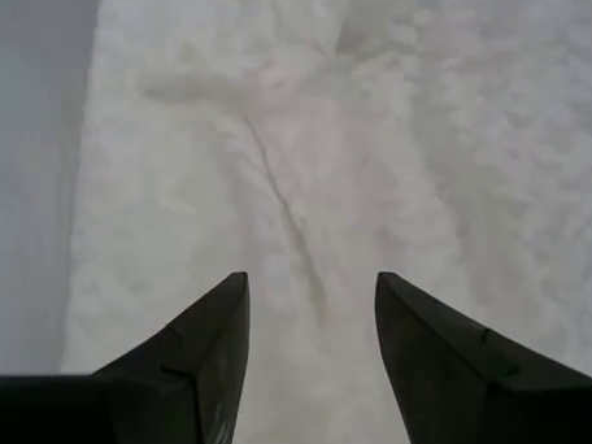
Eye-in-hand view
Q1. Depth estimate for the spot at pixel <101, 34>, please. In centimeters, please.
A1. It's 22.8 centimeters away.

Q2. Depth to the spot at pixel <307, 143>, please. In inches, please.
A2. It's roughly 8.8 inches from the lens.

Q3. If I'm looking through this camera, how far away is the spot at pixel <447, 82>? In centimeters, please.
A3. Roughly 24.5 centimeters from the viewpoint.

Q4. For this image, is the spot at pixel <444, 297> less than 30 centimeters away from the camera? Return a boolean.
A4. true

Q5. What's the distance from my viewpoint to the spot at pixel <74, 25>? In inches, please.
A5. 9.0 inches.

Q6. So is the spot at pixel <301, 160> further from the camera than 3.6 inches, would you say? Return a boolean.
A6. true

